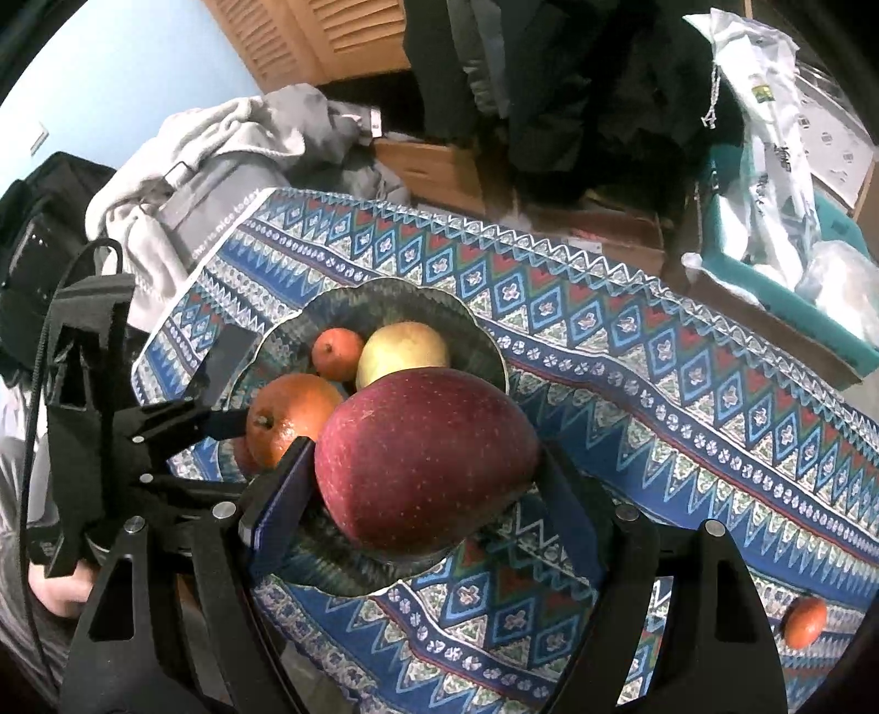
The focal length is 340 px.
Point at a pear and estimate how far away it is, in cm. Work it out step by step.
Position in the image: (401, 345)
Endpoints: (359, 361), (443, 339)
Apparent span = √((443 - 359)² + (361 - 339)²) = 87 px
Real span ≈ 6.1 cm
Distance from the camera = focal length · real span / apparent span = 340 · 6.1 / 87 = 23.8 cm
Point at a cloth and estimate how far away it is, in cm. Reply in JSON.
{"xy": [663, 400], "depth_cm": 19.0}
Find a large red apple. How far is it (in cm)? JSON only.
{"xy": [428, 452], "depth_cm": 8.8}
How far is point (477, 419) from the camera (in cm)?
9.5
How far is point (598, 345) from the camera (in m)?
0.216
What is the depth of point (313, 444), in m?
0.109
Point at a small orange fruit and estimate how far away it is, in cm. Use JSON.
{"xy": [294, 405], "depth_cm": 17.2}
